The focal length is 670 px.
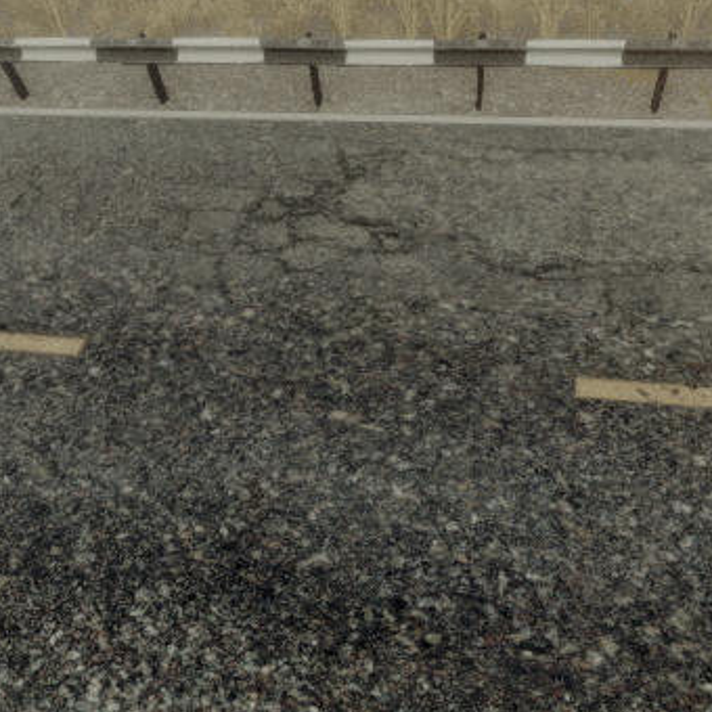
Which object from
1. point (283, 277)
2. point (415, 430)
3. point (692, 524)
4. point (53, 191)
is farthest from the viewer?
point (53, 191)

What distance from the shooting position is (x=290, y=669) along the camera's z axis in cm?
414

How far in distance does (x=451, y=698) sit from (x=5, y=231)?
6016mm

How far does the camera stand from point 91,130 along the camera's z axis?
8.02 metres

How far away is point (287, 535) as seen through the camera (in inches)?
182

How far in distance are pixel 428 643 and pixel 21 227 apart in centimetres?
565

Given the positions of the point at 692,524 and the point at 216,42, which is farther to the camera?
the point at 216,42

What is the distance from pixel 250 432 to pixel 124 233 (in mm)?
2810

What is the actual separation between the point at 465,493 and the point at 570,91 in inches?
217

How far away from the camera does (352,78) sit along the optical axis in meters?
8.47

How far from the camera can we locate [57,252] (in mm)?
6616

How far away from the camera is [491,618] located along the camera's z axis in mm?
4147

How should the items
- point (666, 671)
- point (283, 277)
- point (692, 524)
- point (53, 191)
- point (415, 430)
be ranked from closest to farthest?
point (666, 671) < point (692, 524) < point (415, 430) < point (283, 277) < point (53, 191)

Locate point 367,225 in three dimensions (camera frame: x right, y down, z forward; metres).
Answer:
(0.12, -1.27, 6.40)

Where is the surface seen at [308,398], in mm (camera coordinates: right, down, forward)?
(-357, 324, 5235)

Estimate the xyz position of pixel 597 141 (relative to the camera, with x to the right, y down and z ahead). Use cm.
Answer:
(257, -228, 691)

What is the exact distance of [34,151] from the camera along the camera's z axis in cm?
782

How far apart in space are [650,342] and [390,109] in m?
4.35

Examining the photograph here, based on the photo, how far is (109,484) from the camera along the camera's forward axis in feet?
16.4

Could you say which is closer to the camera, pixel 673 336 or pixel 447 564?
pixel 447 564

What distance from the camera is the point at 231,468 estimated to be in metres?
4.96

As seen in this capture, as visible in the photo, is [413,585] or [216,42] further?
[216,42]

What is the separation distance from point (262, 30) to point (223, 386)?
6.42 meters
